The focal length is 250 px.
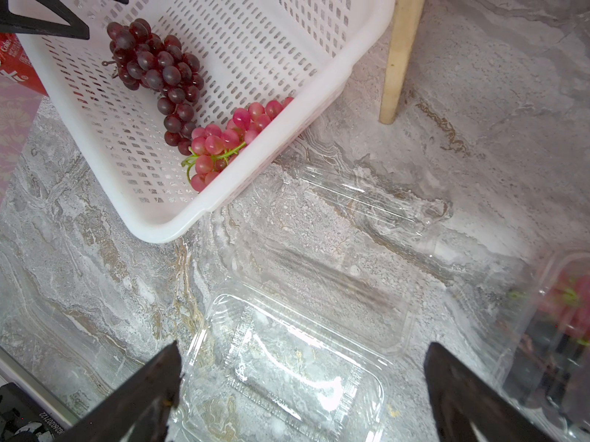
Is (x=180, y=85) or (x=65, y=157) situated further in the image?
(x=65, y=157)

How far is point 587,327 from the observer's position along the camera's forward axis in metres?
0.174

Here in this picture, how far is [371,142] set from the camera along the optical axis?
26.5cm

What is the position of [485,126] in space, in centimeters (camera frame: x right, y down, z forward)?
(18.6, -8.6, 23.9)

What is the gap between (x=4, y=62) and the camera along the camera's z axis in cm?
27.4

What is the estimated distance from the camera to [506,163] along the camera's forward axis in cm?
23.2

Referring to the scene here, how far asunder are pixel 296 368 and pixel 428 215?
201mm

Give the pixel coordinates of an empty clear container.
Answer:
(289, 363)

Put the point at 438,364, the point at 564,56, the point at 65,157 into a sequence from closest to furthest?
the point at 438,364 < the point at 564,56 < the point at 65,157

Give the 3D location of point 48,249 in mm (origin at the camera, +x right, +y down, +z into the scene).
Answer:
(-359, 39, 367)

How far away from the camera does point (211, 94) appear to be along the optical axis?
312mm

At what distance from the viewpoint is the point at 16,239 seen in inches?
15.16

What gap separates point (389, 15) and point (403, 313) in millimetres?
232

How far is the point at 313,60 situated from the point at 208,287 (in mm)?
276

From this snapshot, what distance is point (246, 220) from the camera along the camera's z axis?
0.293 metres

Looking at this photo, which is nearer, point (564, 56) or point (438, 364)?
point (438, 364)

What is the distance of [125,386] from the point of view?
2.97 inches

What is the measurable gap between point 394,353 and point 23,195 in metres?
0.561
